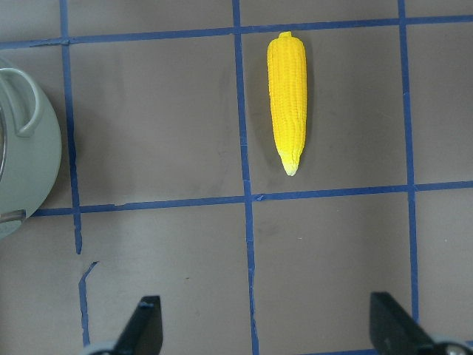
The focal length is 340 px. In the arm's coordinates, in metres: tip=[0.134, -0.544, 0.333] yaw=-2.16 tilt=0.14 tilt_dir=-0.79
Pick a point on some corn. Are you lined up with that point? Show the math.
Corn: pixel (286, 52)
Going straight down, the gripper lands at: (242, 225)
Error right in the image ≈ 0.060 m
Error up in the image ≈ 0.227 m
Image right, in the arm's axes = (cos(yaw), sin(yaw)) = (cos(-2.16), sin(-2.16)) = (-0.556, -0.831)
Image up, in the arm's axes = (-sin(yaw), cos(yaw)) = (0.831, -0.556)
Move = error right · image right + error up · image up = 0.060 · (-0.556, -0.831) + 0.227 · (0.831, -0.556) = (0.155, -0.176) m
New position = tip + move = (0.134, -0.544) + (0.155, -0.176) = (0.289, -0.720) m
Distance to move = √(0.155² + (-0.176)²) = 0.235 m
Lined up (within 0.02 m)? 0.235 ≥ 0.02, so no
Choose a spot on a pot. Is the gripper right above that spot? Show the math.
Pot: pixel (30, 133)
Going straight down, the gripper lands at: (242, 225)
Error right in the image ≈ -0.231 m
Error up in the image ≈ 0.119 m
Image right, in the arm's axes = (cos(yaw), sin(yaw)) = (cos(-2.16), sin(-2.16)) = (-0.556, -0.831)
Image up, in the arm's axes = (-sin(yaw), cos(yaw)) = (0.831, -0.556)
Move = error right · image right + error up · image up = -0.231 · (-0.556, -0.831) + 0.119 · (0.831, -0.556) = (0.227, 0.126) m
New position = tip + move = (0.134, -0.544) + (0.227, 0.126) = (0.361, -0.418) m
Distance to move = √(0.227² + 0.126²) = 0.260 m
Lined up (within 0.02 m)? 0.260 ≥ 0.02, so no
